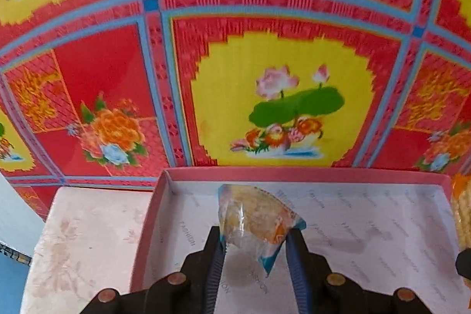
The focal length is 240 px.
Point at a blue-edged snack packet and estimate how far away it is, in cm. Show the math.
Location: (255, 222)
Edges: (234, 245), (272, 194)
Span in pixels = sqrt((272 - 234)^2 + (245 - 194)^2) = 64 px
Actual span: about 3.4 cm
Depth = focal length * actual span / span in pixels = 240 * 3.4 / 64 = 12.8 cm
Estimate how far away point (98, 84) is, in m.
0.12
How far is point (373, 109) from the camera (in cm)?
14.1
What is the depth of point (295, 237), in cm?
11.2
